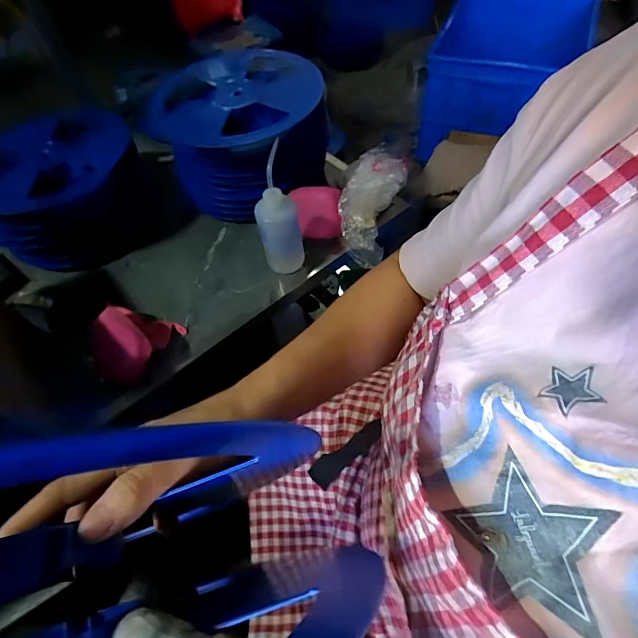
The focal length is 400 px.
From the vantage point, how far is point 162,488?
0.195 meters

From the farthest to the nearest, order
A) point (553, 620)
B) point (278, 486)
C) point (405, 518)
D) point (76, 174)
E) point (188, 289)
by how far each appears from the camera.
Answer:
1. point (188, 289)
2. point (76, 174)
3. point (278, 486)
4. point (405, 518)
5. point (553, 620)

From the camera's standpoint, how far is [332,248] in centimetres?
76.9

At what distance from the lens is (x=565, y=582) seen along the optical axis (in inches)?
6.53

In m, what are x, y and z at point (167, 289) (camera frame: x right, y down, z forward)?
(-0.327, -0.065, 0.859)

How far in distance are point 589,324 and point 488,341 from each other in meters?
0.053

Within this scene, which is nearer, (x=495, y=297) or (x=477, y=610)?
(x=477, y=610)

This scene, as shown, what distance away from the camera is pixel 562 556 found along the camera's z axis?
0.173m

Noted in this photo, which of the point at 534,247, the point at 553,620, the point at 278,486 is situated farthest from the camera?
the point at 278,486

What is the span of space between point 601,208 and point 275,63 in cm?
81.3

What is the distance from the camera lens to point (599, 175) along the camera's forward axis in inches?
7.03

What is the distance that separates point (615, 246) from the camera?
0.178 meters

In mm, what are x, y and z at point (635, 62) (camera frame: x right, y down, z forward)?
(142, -114, 178)

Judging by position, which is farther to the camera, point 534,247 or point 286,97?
point 286,97

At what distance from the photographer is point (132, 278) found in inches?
32.55

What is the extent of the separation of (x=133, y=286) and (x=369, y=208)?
509 millimetres

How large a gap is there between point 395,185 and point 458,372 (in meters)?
0.651

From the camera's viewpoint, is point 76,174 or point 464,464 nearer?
point 464,464

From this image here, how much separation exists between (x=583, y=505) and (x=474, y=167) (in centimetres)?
120.8

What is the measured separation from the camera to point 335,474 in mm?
493

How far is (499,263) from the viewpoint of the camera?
0.715ft

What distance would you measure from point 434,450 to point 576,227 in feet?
0.431

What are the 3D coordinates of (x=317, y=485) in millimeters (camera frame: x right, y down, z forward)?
(-2, 214, 511)
